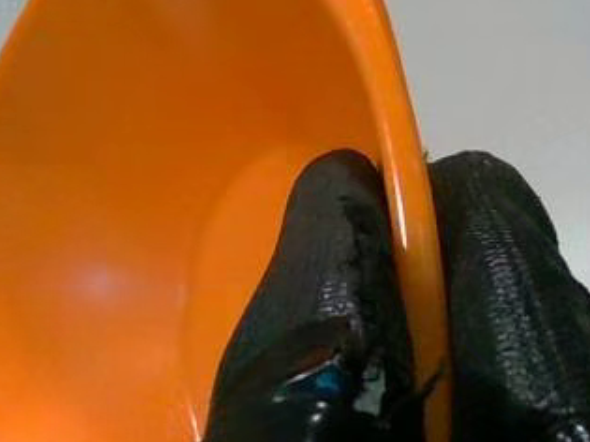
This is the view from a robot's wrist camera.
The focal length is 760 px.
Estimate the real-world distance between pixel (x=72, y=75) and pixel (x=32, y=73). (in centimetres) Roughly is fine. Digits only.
1
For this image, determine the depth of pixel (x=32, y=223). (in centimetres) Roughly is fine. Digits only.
21
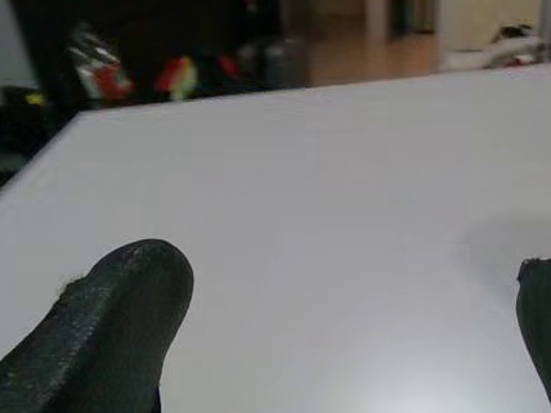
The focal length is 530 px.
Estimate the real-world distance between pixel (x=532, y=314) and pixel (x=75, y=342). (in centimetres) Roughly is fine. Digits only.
8
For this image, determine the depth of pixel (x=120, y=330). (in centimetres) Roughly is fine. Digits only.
7
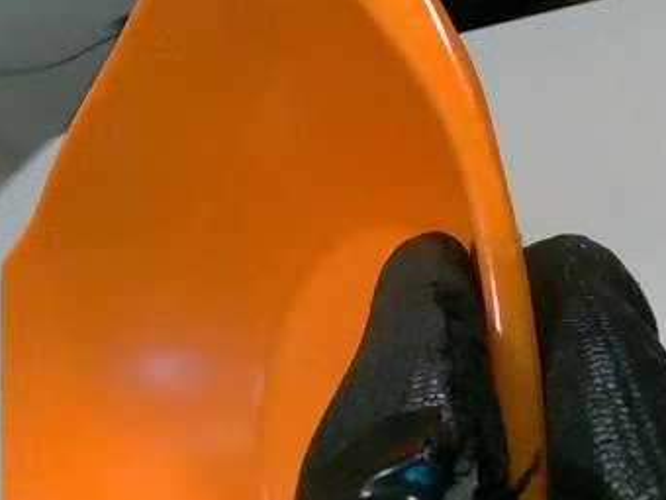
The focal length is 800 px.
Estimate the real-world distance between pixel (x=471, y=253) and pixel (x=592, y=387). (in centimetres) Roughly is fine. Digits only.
2
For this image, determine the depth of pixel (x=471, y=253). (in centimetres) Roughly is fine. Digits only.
8
